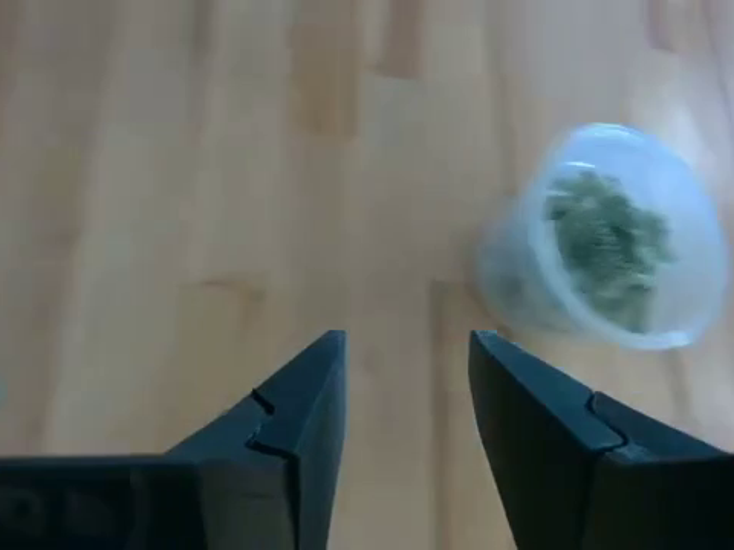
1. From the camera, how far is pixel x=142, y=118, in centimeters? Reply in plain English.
Looking through the camera, pixel x=142, y=118 is about 25.6 cm away.
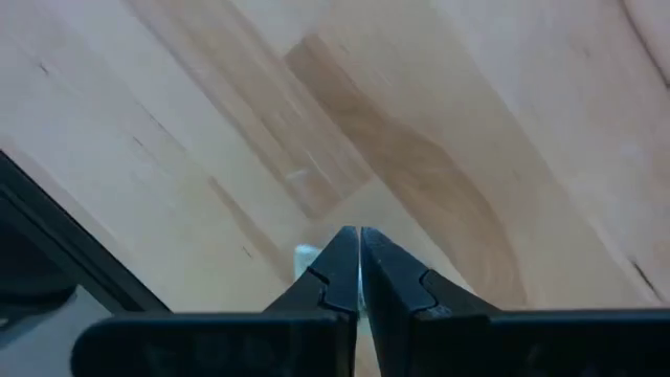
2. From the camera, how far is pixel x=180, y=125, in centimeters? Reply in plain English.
Looking through the camera, pixel x=180, y=125 is about 11.2 cm away.
